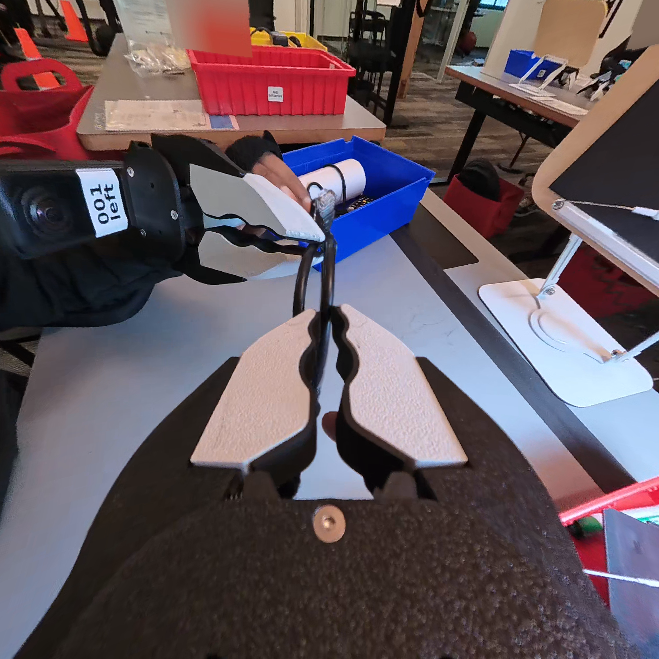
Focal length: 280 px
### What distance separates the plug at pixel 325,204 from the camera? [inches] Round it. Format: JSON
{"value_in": 7}

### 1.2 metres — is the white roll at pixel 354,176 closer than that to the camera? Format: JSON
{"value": true}

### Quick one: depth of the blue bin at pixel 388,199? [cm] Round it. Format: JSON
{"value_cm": 46}

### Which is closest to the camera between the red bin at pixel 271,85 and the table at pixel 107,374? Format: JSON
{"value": "table"}

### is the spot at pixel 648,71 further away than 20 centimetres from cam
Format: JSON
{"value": true}

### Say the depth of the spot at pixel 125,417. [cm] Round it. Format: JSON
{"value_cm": 30}

